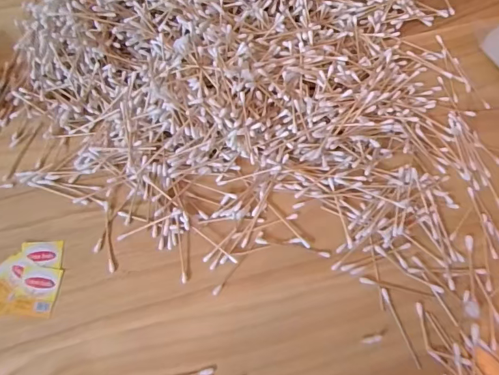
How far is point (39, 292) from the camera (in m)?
0.365
